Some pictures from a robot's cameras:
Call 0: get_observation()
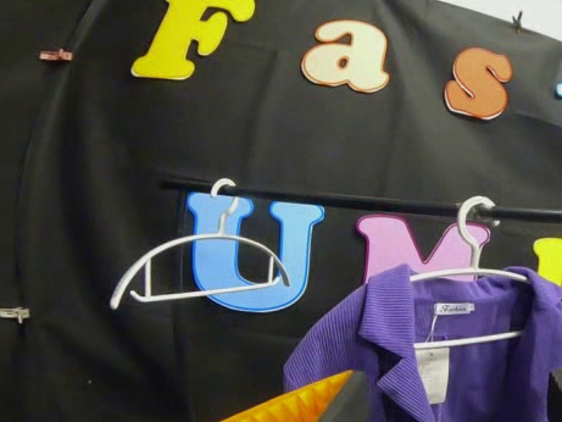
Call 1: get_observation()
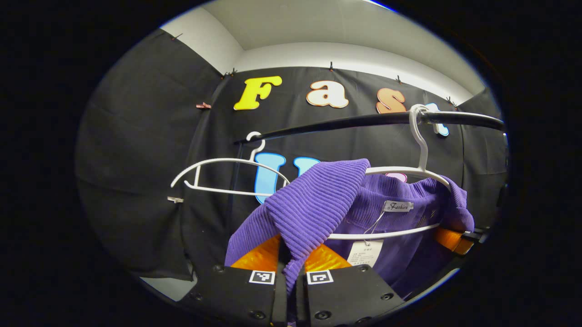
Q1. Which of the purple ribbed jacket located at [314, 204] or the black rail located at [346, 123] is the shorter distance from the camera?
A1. the purple ribbed jacket

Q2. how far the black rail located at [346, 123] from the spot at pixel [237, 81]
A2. 109.7cm

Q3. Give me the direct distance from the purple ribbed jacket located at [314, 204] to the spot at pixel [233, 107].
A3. 96.4cm

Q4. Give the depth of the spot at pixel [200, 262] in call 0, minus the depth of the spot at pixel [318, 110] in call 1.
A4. 22.4cm

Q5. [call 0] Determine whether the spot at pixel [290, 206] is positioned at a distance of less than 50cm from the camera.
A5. nope

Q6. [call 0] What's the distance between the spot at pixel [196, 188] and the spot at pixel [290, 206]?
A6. 31.8cm

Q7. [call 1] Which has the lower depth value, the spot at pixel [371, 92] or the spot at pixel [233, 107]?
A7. the spot at pixel [371, 92]

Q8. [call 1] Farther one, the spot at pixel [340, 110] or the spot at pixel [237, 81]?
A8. the spot at pixel [237, 81]

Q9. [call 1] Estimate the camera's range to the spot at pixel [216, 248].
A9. 68.4cm

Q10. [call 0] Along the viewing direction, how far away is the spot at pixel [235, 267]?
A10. 93.0cm

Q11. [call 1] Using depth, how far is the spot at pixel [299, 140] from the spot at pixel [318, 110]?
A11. 21.6cm

